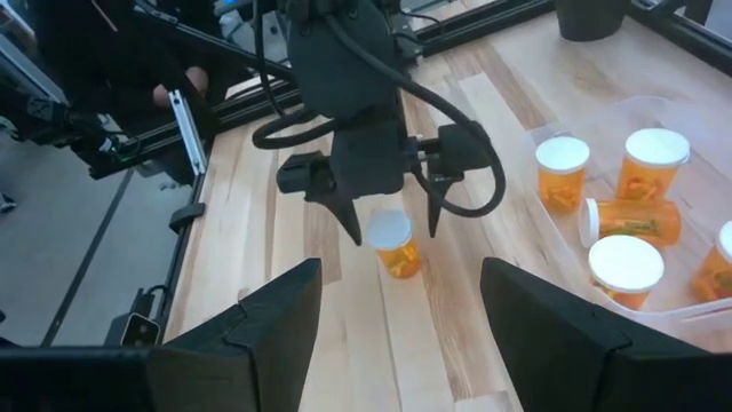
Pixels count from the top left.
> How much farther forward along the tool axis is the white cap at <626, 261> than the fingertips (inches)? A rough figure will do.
About 5in.
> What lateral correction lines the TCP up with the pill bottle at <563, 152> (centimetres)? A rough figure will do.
Right: 17cm.
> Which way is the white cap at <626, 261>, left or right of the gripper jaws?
Right.
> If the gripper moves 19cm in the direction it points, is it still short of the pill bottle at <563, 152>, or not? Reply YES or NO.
YES.
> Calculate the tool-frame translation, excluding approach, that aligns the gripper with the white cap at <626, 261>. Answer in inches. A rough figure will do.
Right: 7in, then down: 3in.
